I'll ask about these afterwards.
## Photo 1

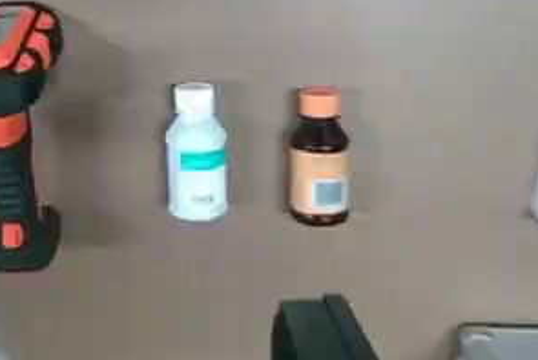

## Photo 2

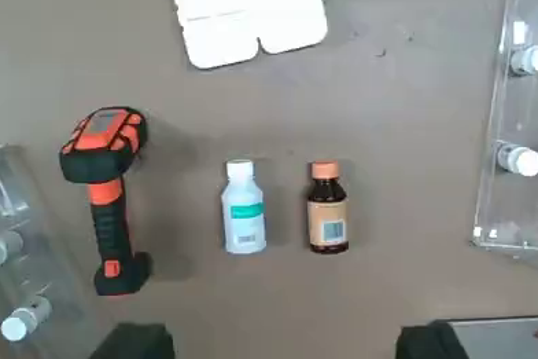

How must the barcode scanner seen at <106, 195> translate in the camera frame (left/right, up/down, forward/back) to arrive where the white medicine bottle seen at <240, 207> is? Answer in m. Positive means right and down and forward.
0.122, 0.015, 0.057
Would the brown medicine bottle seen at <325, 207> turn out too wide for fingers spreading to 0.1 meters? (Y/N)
N.
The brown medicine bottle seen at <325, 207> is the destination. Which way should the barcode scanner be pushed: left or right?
right
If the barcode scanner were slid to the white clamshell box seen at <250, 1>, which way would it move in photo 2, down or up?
up
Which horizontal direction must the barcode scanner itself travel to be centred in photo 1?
right
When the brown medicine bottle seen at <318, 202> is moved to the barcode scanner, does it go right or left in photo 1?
left
